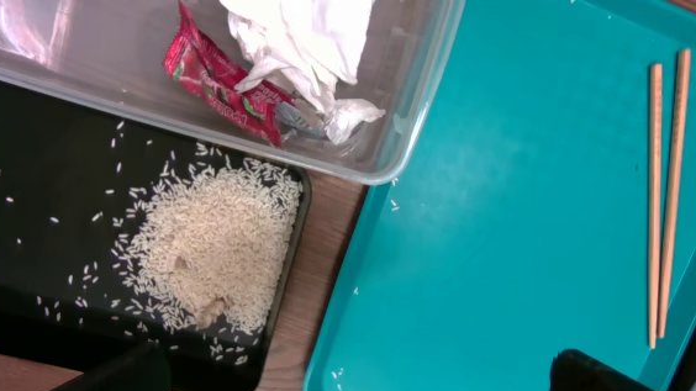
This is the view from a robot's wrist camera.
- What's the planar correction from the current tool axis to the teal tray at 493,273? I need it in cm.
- 10.8 cm right and 11.2 cm down.
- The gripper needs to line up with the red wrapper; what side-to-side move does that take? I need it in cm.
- 10.3 cm left.
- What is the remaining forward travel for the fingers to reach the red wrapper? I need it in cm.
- 19.9 cm.
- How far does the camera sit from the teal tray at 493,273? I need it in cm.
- 33.4 cm.
